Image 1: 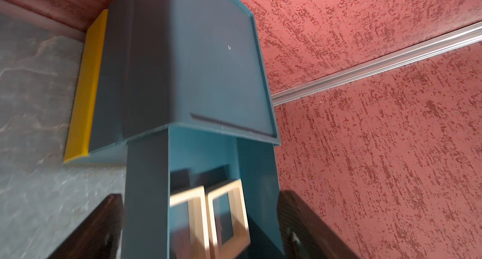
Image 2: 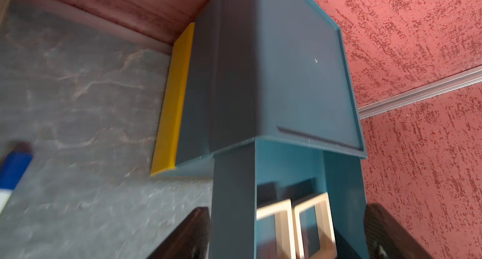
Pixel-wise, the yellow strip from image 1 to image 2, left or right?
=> Right
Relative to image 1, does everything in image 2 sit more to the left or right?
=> Right
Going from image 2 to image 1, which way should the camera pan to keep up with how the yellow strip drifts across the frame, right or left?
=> Left
